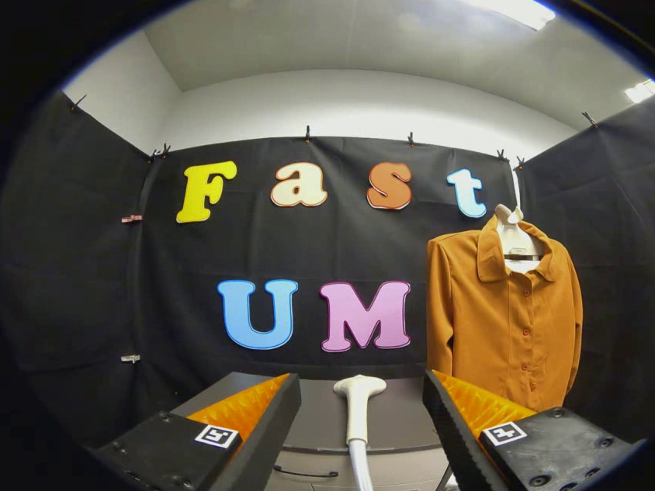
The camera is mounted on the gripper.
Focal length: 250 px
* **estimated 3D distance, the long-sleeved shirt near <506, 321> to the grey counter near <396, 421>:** 30 centimeters
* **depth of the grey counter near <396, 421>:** 33 centimeters
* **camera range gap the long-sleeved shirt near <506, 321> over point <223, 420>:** 30 centimeters
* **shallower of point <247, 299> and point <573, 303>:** Point <573, 303>
